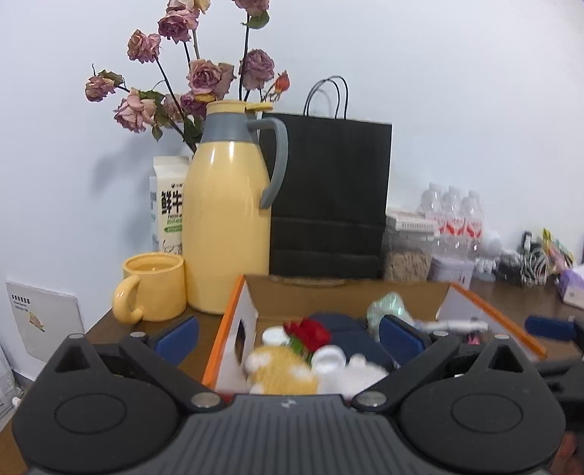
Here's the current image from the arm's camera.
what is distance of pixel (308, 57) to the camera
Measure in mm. 562 mm
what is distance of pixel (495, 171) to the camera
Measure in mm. 634 mm
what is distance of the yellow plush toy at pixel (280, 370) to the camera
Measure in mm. 213 mm
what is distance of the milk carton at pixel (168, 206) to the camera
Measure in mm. 449 mm
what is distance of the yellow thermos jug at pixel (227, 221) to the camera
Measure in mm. 378 mm
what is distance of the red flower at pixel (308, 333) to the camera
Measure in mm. 249 mm
